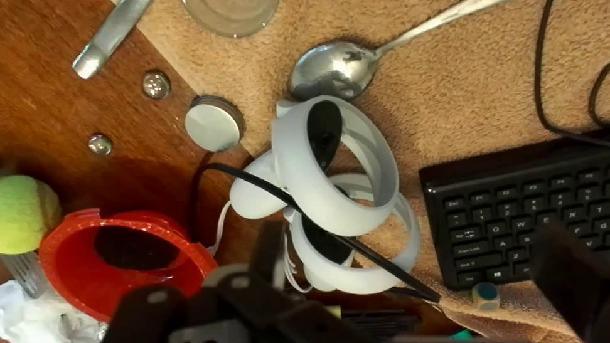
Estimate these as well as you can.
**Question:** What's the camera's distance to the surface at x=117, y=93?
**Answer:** 34.3 cm.

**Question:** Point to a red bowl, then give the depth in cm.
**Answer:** x=71, y=267, 41.4 cm

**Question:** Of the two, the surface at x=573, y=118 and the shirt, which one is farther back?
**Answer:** Shirt not visible.

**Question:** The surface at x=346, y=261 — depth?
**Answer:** 32.3 cm.

